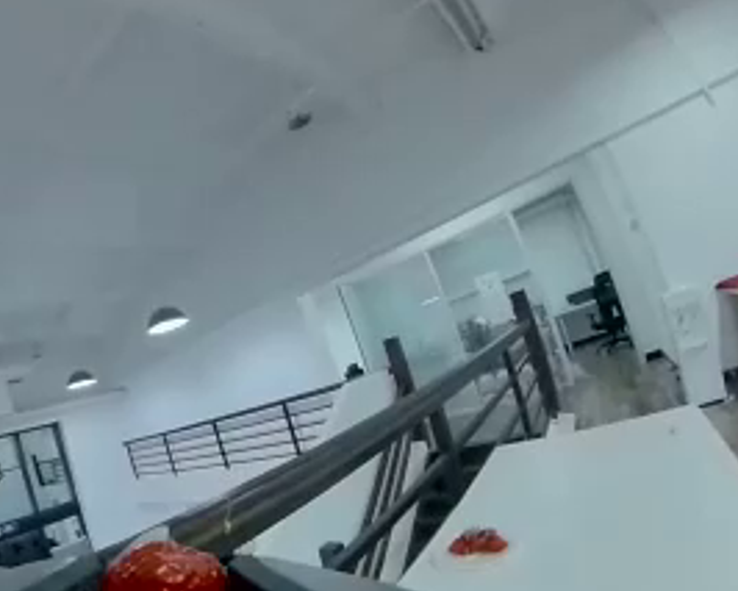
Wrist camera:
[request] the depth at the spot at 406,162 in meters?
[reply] 4.55 metres
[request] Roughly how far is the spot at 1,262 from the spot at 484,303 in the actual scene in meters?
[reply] 6.22 metres
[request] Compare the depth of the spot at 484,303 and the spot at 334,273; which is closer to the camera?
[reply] the spot at 334,273
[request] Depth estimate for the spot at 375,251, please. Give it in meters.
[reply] 4.75 metres
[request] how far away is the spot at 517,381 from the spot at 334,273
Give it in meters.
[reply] 2.74 metres
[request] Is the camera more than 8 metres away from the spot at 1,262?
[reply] nope
